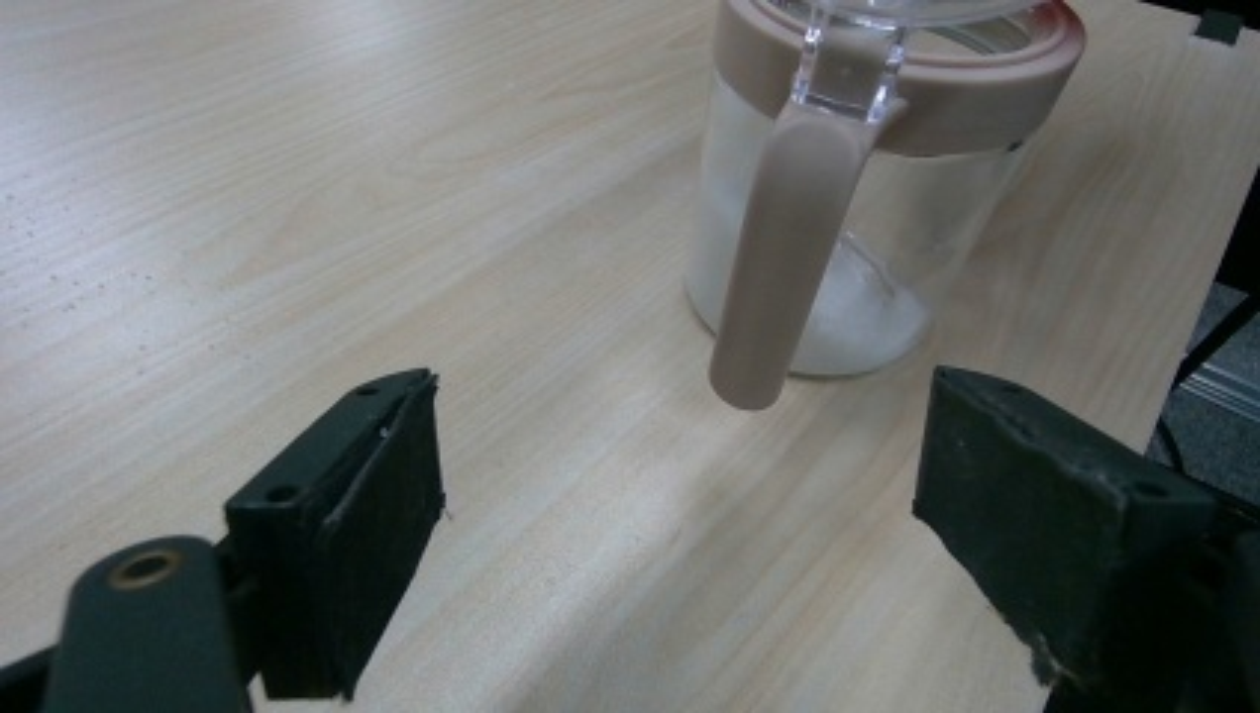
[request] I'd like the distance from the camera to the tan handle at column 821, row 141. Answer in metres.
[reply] 0.111 metres.
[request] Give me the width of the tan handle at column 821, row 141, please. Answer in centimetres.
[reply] 1.8 centimetres.
